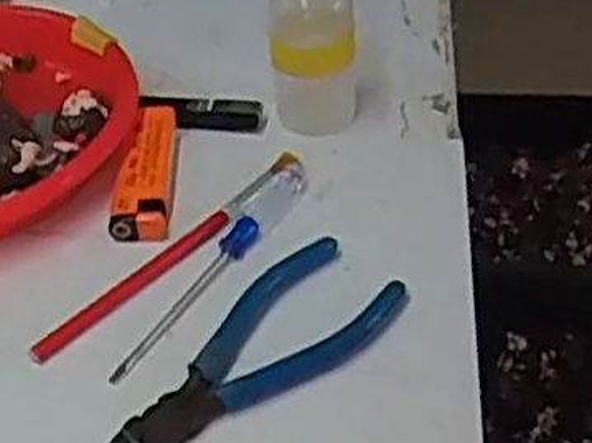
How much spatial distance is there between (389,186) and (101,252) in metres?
0.124

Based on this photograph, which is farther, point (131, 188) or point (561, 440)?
point (561, 440)

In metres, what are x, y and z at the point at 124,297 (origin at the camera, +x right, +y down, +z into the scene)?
(-0.066, 0.029, 0.406)

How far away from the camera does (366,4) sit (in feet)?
1.827

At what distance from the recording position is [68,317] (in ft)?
1.306

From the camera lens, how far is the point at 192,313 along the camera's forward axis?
1.313 feet

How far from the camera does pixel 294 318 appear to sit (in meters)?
0.395

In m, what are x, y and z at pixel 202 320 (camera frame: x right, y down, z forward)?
(-0.035, 0.037, 0.398)

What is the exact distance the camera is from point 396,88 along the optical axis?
0.511 m

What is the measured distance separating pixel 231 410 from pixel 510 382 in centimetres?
65.4

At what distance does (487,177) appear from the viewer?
1.168 meters

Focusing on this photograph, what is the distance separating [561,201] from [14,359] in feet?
2.824

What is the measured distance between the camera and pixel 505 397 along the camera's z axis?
956 millimetres

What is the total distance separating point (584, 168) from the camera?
119.1 cm

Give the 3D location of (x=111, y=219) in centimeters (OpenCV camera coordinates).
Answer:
(-7.5, -0.1, 42.7)

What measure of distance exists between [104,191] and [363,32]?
0.536 ft

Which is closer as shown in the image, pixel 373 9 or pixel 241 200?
pixel 241 200

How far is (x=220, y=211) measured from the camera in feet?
1.408

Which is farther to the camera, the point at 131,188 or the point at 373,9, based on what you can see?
the point at 373,9

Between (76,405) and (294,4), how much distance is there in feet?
0.643

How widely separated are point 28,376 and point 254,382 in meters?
0.083

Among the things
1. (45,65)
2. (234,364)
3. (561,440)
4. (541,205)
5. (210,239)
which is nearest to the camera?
(234,364)

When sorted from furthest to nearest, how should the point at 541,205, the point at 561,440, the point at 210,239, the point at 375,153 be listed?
the point at 541,205, the point at 561,440, the point at 375,153, the point at 210,239
